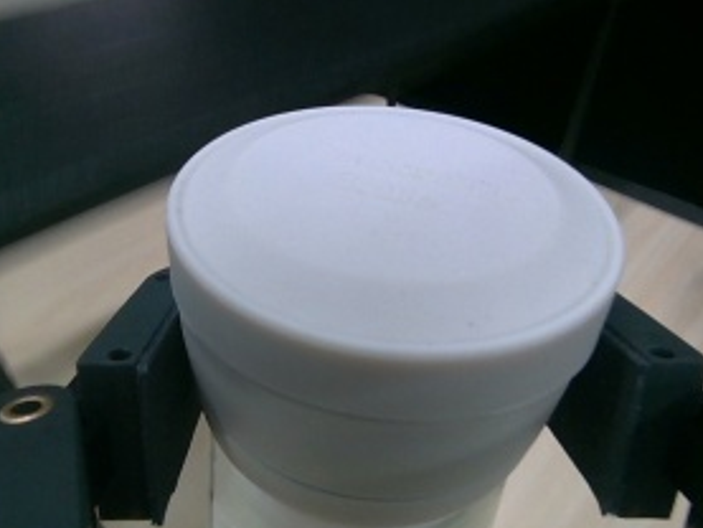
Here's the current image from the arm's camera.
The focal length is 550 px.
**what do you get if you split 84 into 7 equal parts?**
each part is 12.

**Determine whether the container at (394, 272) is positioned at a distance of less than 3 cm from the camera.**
no

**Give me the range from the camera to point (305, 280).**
roughly 6 cm

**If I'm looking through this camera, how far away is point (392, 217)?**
roughly 7 cm

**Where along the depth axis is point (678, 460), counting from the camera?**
roughly 8 cm

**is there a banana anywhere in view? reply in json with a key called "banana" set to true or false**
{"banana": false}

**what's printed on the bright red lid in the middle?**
the lid is white, not red

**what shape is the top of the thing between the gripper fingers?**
round

